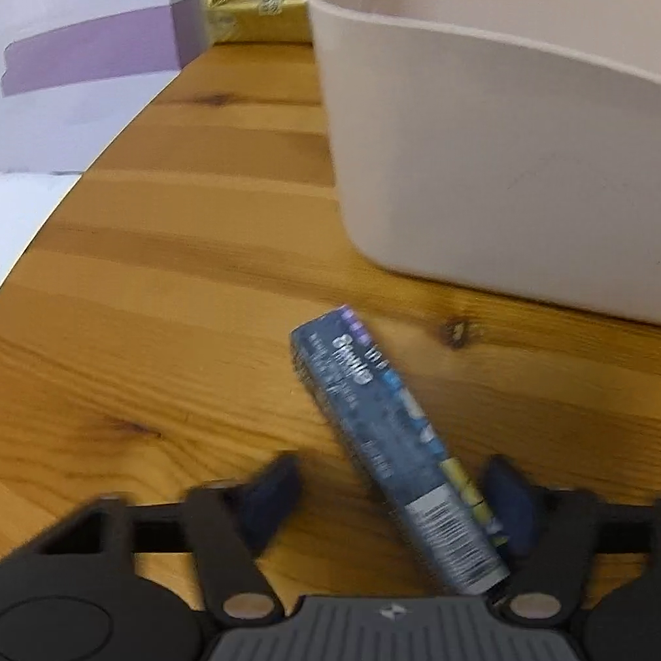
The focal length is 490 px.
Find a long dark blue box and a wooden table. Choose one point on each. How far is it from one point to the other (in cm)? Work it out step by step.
Long dark blue box: at (392, 443), depth ~ 14.7 cm
Wooden table: at (163, 312), depth ~ 20.2 cm
Difference in the image plane ~ 11.2 cm
Depth difference = 20.2 - 14.7 = 5.5 cm
Total distance = sqrt(difference in the image plane**2 + depth difference**2) = sqrt(11.2**2 + 5.5**2) = 12.5 cm
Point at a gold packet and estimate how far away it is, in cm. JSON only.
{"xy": [255, 2], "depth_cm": 31.6}
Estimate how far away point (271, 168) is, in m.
0.254
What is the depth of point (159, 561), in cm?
14.2
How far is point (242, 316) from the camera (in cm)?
20.1
